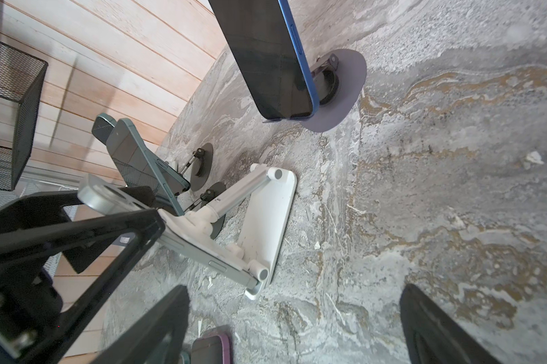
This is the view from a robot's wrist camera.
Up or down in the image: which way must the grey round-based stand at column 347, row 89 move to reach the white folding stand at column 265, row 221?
down
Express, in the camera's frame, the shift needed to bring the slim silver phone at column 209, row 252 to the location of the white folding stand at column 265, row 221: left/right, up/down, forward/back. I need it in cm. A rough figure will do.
right: 4 cm, up: 1 cm, forward: 6 cm
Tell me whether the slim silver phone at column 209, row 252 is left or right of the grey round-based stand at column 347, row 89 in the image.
left
